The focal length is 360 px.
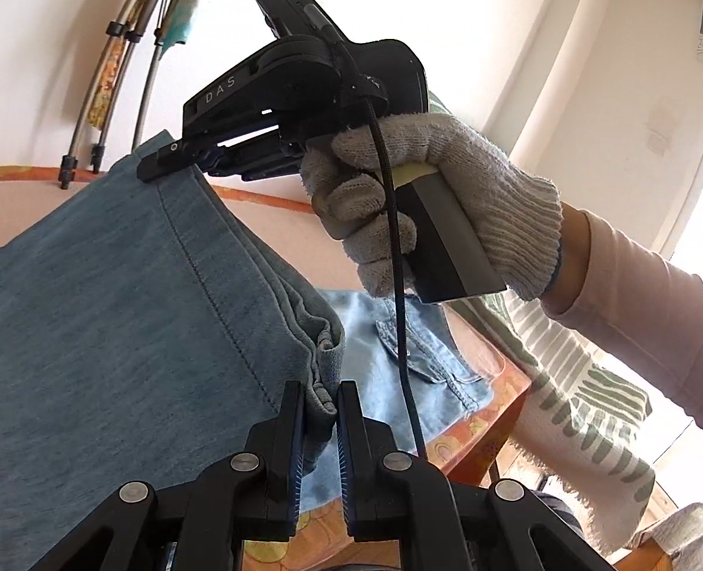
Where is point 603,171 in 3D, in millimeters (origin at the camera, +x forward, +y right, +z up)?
(1151, 1008, 458)

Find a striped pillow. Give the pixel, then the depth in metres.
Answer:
[581, 378], 0.972 metres

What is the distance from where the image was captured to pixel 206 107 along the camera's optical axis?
0.433 ft

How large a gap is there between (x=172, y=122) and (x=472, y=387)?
63.3cm

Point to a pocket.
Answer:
[422, 354]

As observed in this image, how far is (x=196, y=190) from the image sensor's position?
167mm

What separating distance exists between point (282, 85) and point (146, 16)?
458mm

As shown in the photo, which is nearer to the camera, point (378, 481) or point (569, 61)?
point (378, 481)

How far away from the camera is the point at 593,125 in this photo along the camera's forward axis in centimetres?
114.4

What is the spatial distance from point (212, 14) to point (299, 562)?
727 mm

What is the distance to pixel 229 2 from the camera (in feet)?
1.53

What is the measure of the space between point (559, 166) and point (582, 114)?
0.26m

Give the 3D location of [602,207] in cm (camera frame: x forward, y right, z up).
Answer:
(117.4, 99.5, 31.4)

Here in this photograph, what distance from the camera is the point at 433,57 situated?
0.81m

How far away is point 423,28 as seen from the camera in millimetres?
729

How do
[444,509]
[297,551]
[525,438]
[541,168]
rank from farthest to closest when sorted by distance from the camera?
[541,168] > [525,438] > [297,551] > [444,509]

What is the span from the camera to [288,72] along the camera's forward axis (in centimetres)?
12.1

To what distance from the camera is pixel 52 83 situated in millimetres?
342

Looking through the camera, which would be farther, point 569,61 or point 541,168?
point 541,168
